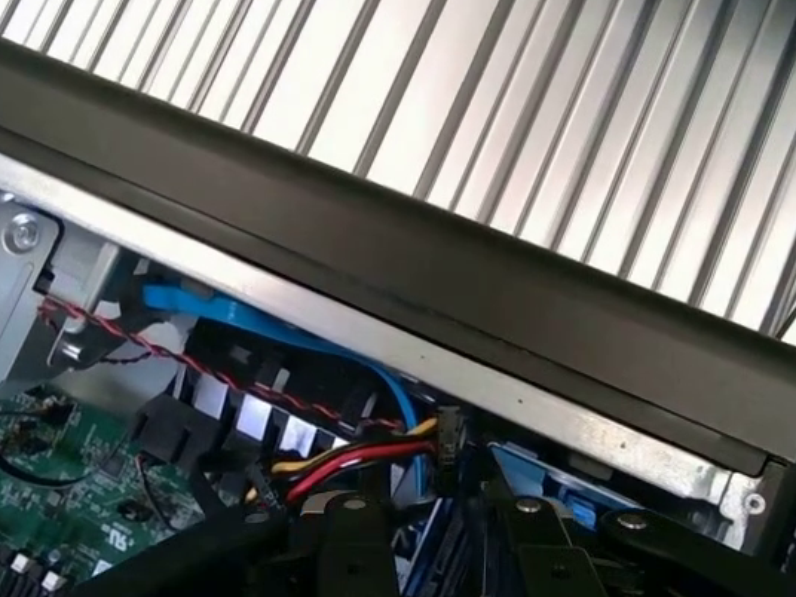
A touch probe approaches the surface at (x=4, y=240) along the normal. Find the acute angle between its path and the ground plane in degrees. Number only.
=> 87
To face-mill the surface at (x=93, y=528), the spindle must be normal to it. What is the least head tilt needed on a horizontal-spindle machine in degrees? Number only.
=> 88
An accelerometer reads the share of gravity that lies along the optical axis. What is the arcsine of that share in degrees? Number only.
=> 80
